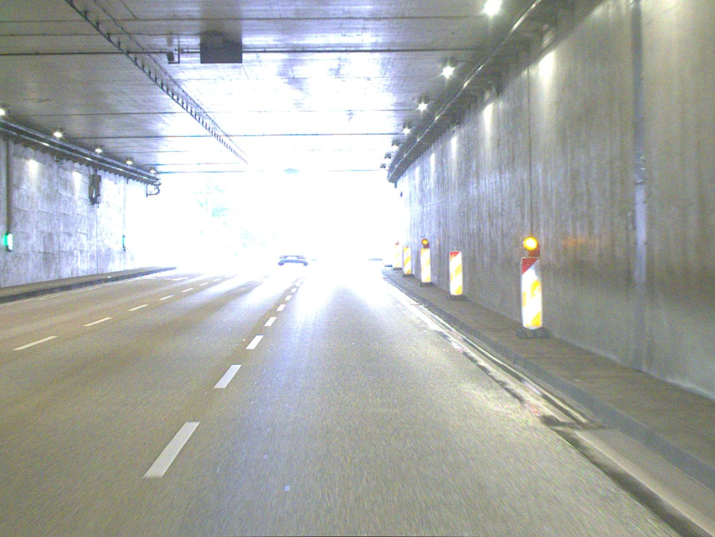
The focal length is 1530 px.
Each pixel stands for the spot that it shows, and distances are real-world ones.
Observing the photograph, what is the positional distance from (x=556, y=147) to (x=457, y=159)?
20.2 meters

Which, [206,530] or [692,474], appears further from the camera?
[692,474]

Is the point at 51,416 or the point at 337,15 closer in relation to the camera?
the point at 51,416

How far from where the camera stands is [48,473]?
9975 mm

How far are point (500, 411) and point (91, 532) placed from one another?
21.8 ft

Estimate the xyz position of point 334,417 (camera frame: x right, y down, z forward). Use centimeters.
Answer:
(-19, 126, 1298)

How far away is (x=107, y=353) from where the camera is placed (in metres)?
20.0

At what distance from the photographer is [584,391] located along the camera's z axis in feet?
48.4

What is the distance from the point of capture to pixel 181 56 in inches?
1127

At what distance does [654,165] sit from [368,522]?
8.56m

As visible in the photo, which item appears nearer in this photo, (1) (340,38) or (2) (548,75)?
(2) (548,75)

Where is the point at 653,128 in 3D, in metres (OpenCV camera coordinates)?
(3.13, -1.47, 16.23)

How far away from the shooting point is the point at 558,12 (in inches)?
835

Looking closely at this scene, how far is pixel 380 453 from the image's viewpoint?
1114cm

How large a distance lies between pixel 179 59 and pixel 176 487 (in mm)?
22186

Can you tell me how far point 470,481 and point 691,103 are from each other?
5838mm

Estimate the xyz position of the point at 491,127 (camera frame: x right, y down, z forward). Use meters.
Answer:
(2.91, -3.05, 33.38)

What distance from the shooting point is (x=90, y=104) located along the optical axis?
40427 mm

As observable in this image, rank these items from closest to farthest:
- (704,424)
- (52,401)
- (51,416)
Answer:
(704,424) < (51,416) < (52,401)

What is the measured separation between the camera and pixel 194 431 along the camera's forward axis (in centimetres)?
1215

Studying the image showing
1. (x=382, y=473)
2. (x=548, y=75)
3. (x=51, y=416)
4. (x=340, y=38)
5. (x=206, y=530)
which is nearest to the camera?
(x=206, y=530)

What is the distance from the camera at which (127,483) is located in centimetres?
958

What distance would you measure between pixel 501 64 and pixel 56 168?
24.9 meters
